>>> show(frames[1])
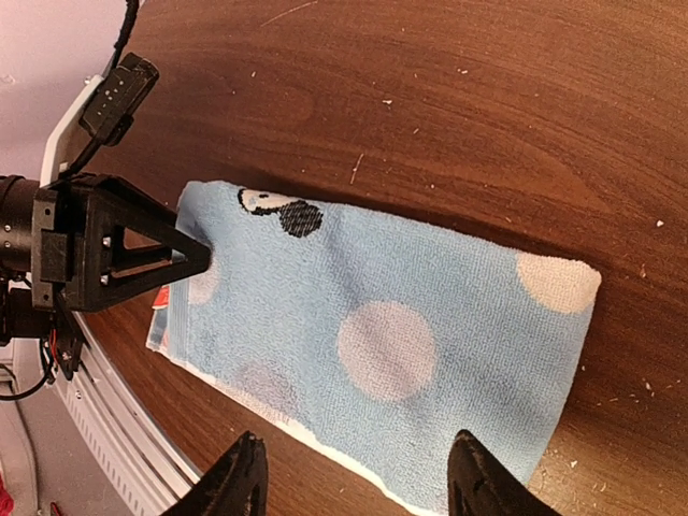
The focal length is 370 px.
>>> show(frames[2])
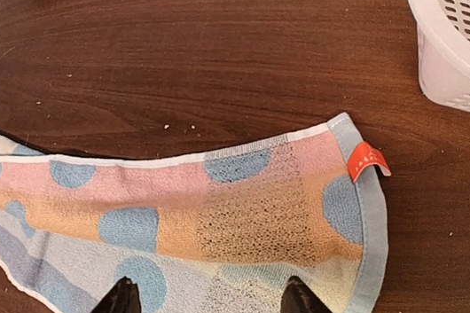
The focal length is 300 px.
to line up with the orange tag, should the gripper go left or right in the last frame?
right
